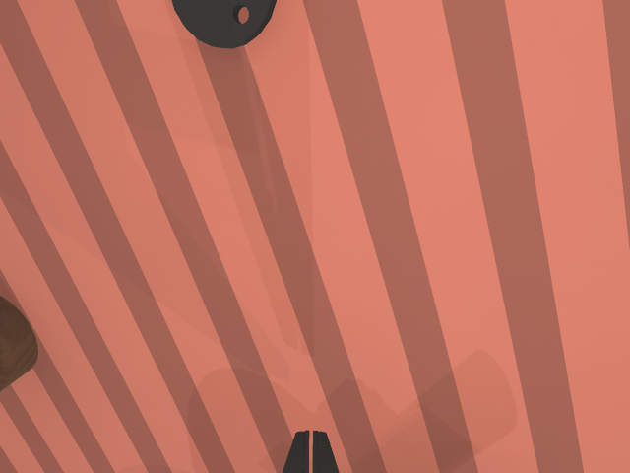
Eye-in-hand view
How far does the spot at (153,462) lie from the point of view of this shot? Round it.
approximately 0.16 m
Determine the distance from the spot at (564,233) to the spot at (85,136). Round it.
approximately 0.13 m
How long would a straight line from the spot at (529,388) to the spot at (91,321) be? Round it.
approximately 0.14 m
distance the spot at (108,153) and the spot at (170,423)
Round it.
approximately 0.10 m
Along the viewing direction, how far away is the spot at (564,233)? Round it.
approximately 0.10 m
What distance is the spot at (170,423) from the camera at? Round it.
approximately 0.15 m
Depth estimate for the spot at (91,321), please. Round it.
approximately 0.14 m
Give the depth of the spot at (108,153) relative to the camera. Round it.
approximately 0.12 m
